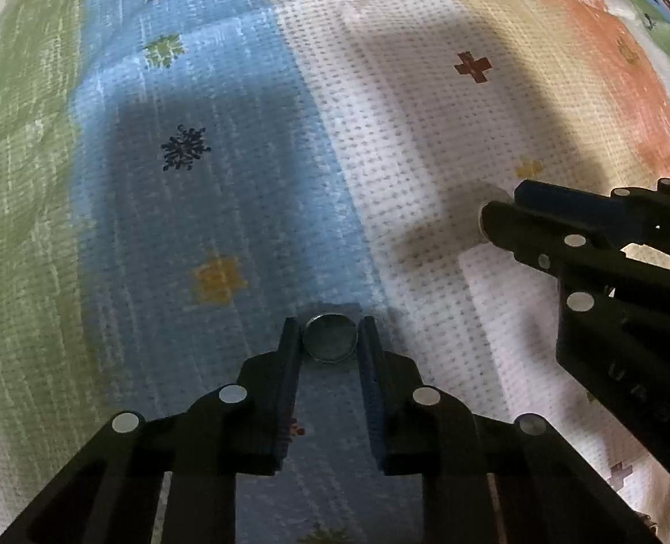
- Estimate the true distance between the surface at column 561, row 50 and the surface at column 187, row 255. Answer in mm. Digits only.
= 243
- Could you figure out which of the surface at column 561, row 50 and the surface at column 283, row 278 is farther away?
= surface at column 561, row 50
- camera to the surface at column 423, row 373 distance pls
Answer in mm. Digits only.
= 128
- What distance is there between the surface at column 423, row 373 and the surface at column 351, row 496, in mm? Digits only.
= 57
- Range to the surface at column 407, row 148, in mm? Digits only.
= 137
